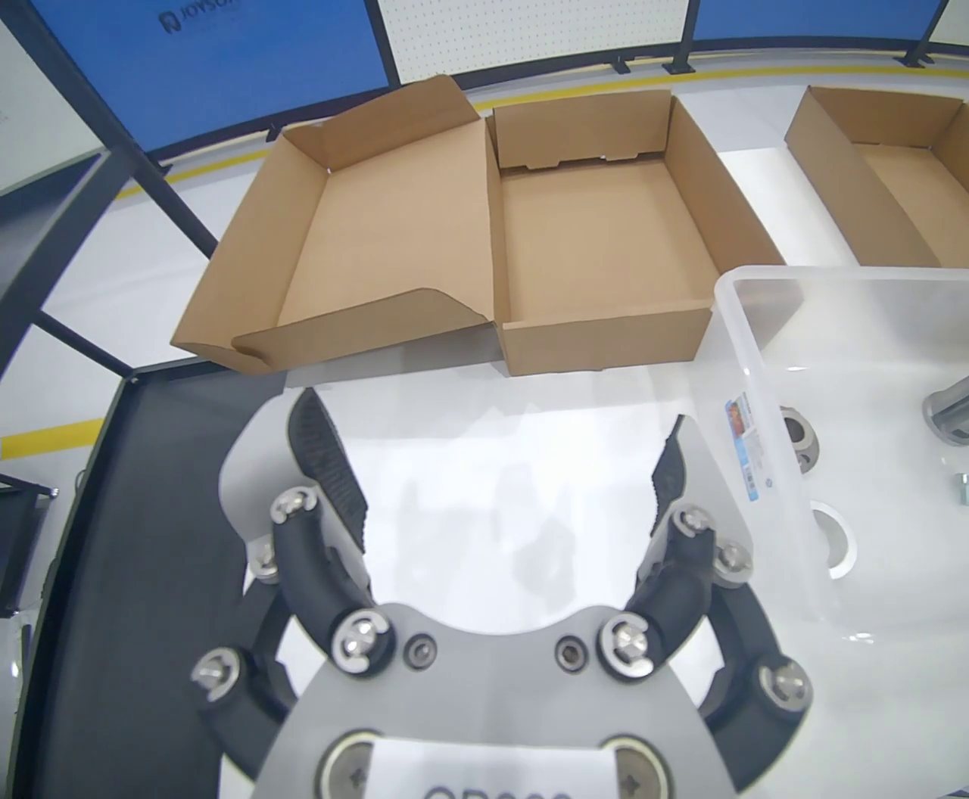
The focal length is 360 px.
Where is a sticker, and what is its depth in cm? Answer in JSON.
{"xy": [745, 433], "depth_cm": 19.2}
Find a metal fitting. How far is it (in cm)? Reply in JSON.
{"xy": [216, 669], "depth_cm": 6.7}
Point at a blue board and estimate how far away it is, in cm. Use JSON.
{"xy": [179, 70], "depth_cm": 108.4}
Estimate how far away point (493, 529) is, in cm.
24.8
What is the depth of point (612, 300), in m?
0.321
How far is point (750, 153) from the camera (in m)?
0.401
